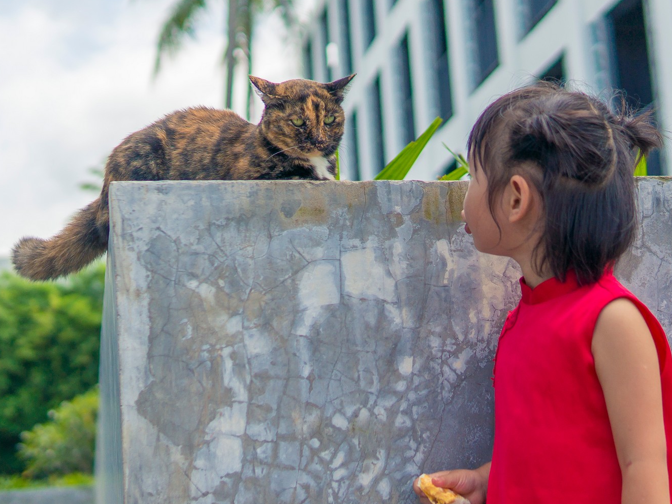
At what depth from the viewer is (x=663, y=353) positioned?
46.7 inches

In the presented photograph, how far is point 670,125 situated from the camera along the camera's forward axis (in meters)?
6.03

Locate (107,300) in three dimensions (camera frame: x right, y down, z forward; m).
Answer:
(-0.64, 0.14, 2.09)

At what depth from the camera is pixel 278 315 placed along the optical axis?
147 cm

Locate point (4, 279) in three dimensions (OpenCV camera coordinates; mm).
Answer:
(-8337, 696, 18632)

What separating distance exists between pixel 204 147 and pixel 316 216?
100 cm

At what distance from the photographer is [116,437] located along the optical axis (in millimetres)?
1711

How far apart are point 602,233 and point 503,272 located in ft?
1.24

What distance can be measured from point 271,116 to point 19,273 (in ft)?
3.11

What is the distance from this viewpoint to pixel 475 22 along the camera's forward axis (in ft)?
33.6

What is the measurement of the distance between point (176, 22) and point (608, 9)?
27.0ft

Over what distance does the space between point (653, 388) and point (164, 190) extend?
0.96m

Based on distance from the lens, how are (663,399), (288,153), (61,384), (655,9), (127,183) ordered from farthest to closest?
(61,384) → (655,9) → (288,153) → (127,183) → (663,399)

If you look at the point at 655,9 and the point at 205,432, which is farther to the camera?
the point at 655,9

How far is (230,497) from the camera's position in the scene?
1404 mm

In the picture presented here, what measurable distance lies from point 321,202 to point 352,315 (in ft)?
0.79

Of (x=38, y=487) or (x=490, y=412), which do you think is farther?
(x=38, y=487)

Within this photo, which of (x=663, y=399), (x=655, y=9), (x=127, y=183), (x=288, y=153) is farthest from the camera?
(x=655, y=9)

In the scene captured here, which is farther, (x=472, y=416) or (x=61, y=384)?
(x=61, y=384)

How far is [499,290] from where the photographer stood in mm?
1563

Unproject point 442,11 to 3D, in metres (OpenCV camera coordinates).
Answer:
(1.68, -3.78, 11.49)

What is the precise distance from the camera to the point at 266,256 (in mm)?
1486

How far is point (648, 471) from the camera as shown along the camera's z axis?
1095mm
